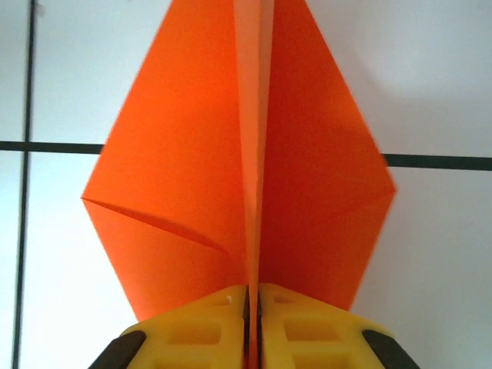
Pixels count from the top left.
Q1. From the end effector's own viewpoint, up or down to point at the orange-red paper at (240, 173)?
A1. up

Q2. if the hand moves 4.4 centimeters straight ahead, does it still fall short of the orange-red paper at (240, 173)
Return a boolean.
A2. false

